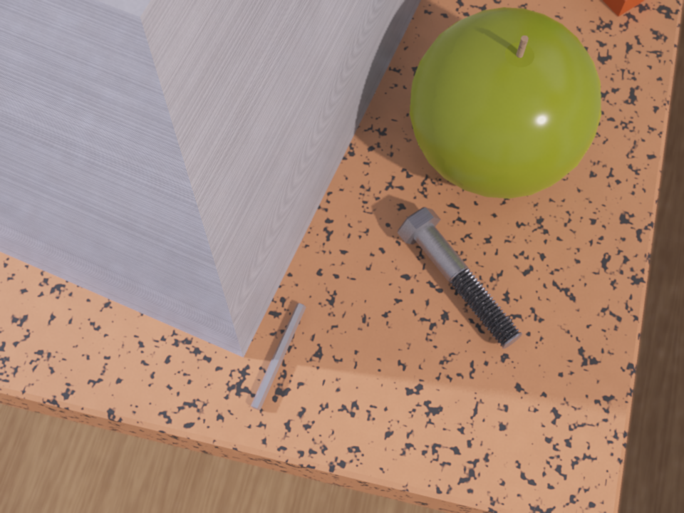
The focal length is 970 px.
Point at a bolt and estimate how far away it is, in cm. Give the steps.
Position in the image: (457, 273)
Edge pixels: (409, 215), (514, 341)
Apparent size = sqrt((514 - 409)**2 + (341 - 215)**2) = 164 px
True size ~ 6.4 cm
Distance = focal length * true size / apparent size = 970 * 6.4 / 164 = 37.9 cm
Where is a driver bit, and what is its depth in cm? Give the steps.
Position in the image: (278, 356)
Edge pixels: (255, 408), (302, 304)
Apparent size = sqrt((302 - 255)**2 + (408 - 304)**2) = 114 px
True size ~ 4.5 cm
Distance = focal length * true size / apparent size = 970 * 4.5 / 114 = 38.3 cm
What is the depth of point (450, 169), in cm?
37.3
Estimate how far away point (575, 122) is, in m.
0.357
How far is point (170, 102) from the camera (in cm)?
20.7
